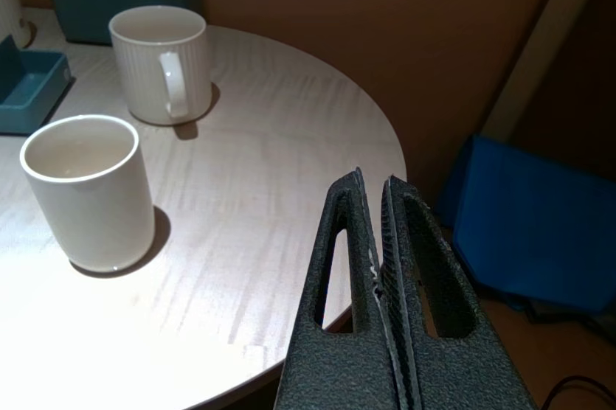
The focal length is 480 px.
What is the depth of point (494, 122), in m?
0.85
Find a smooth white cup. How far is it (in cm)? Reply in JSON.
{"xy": [153, 96], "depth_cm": 49.2}
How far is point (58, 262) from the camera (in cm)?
37.3
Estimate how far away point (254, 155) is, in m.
0.49
